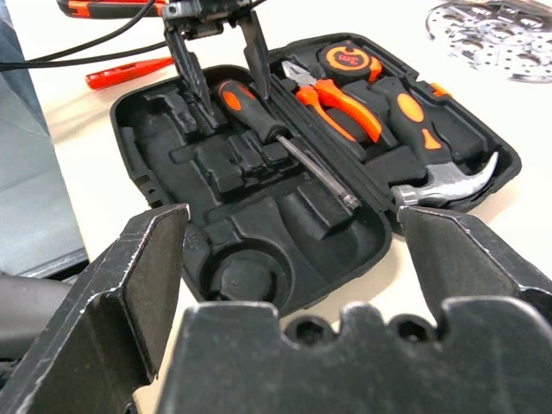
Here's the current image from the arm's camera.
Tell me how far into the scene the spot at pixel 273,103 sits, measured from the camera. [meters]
~0.31 m.
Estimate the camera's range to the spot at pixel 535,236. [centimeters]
~24 cm.
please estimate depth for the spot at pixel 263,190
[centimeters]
~27 cm.
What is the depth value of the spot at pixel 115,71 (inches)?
~14 in.
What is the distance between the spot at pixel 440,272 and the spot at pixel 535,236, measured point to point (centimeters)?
~22 cm.
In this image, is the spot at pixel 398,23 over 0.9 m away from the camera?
No.
